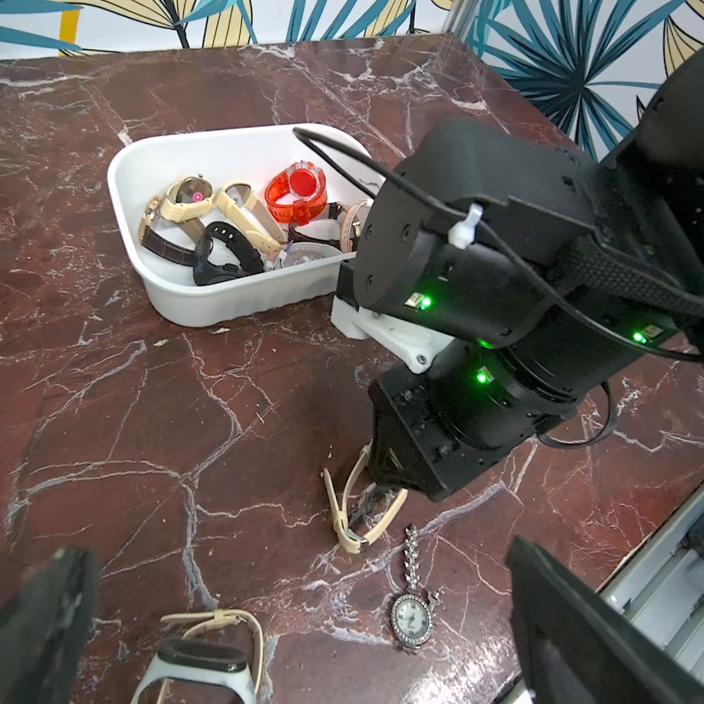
(1) If a cord tied at the lens exactly reached the round-faced silver watch at (414, 610), would it be too short for the beige watch at (235, 196)?
Solution: yes
(2) Of the two ends of the x-interval covering the beige watch at (235, 196) and the round-faced silver watch at (414, 610), which, left or right, is set by the round-faced silver watch at (414, 610)?
Solution: right
(3) Ignoring the half of the frame that the beige watch at (235, 196) is missing from, which half remains to look at, left or right?
Solution: left
(4) Suppose a depth sensor's output is colored so far things are bright and near things are dark. Which of the beige watch at (235, 196) or the round-faced silver watch at (414, 610) shows up brighter?
Solution: the beige watch
